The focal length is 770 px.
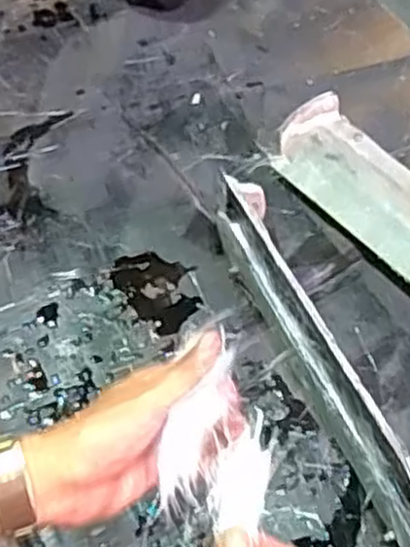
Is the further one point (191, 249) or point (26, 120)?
point (26, 120)

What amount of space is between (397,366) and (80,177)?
14.73 inches

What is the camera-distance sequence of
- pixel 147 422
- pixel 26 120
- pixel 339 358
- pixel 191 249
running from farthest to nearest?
pixel 26 120
pixel 191 249
pixel 339 358
pixel 147 422

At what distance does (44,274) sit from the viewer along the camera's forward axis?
75.5 cm

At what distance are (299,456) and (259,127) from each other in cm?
36.8

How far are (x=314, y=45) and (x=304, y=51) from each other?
0.016 m

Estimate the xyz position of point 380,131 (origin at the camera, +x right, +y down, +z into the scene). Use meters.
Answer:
(0.199, -0.161, 0.850)

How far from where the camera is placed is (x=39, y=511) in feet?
1.444

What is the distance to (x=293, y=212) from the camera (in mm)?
796

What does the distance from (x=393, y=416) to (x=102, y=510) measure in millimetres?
329

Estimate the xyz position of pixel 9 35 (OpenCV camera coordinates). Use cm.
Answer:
(-22.1, -27.4, 91.7)

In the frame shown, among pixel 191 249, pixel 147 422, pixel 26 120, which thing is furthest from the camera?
pixel 26 120

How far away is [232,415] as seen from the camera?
1.615 feet

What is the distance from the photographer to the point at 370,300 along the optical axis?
0.751 m

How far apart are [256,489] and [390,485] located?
196 mm

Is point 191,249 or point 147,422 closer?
point 147,422

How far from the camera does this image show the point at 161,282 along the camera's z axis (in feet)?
2.462

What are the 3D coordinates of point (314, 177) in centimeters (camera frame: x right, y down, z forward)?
(11.4, -10.0, 79.0)

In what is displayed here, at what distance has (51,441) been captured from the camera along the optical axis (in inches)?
17.62

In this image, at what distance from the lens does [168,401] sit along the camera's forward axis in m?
0.462

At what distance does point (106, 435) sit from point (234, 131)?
0.481m

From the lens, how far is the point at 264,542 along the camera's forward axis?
16.72 inches
